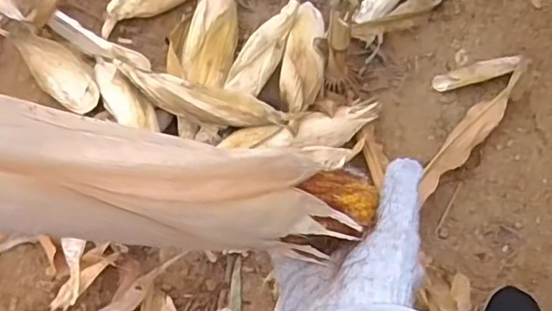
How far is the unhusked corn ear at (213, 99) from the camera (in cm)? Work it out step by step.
Edge pixels: (121, 72), (289, 118)
True size ~ 27.1 cm
Apparent size = sqrt((289 - 121)**2 + (118 - 72)**2) = 174 px
Focal length ~ 570 px
Depth = focal length * true size / apparent size = 570 * 27.1 / 174 = 88.8 cm
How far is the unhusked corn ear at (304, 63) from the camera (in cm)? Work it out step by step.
Edge pixels: (309, 1), (295, 112)
True size ~ 18.3 cm
Apparent size = sqrt((309 - 295)**2 + (112 - 1)**2) = 112 px
Depth = focal length * true size / apparent size = 570 * 18.3 / 112 = 93.1 cm
